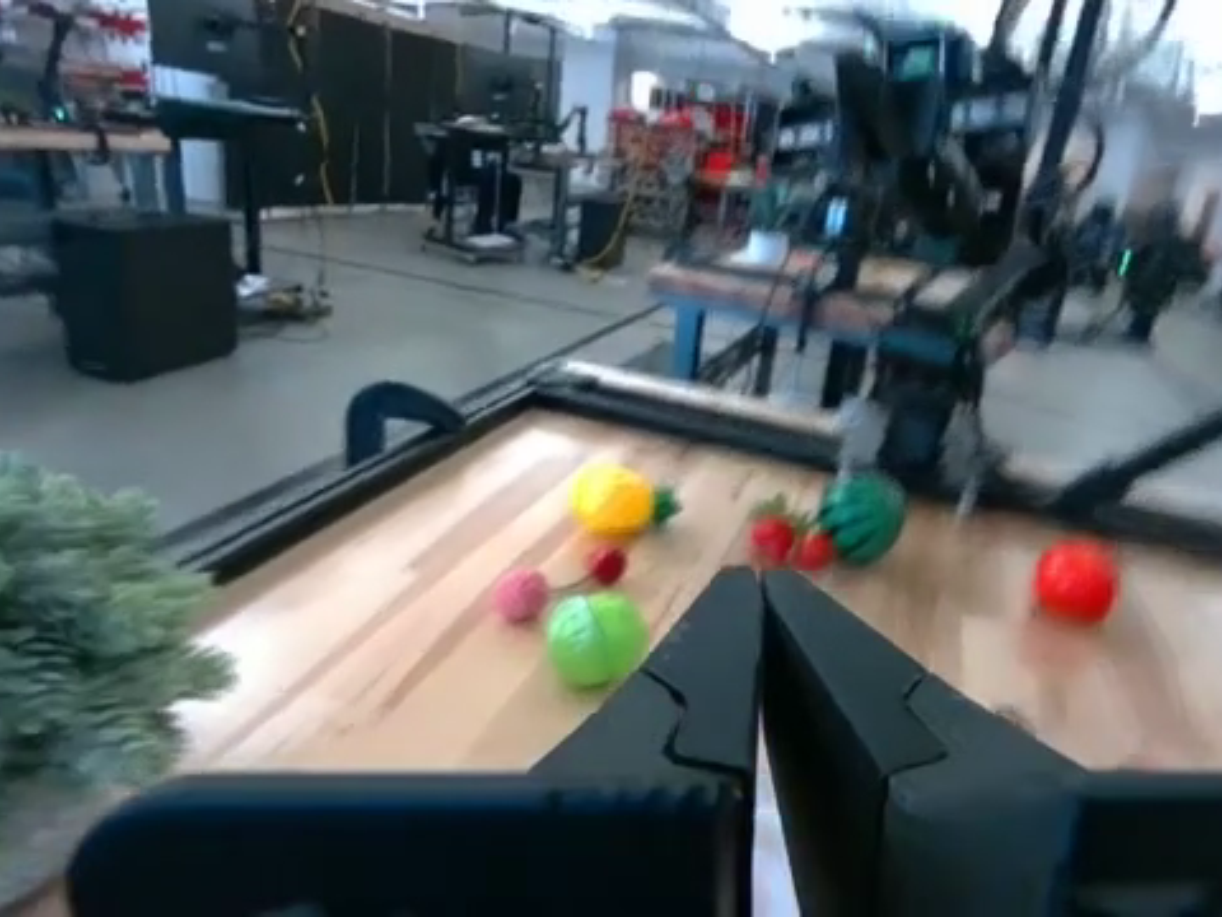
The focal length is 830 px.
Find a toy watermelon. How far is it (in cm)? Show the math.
Location: (861, 508)
Edge pixels: (861, 475), (861, 564)
Size in pixels = 564 − 475 = 89 px
Actual size ≈ 6.2 cm
Depth = focal length × actual size ÷ size in pixels = 830 × 6.2 ÷ 89 = 57.8 cm
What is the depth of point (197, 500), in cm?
204.1
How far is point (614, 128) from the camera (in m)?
4.561
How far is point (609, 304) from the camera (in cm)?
464.2
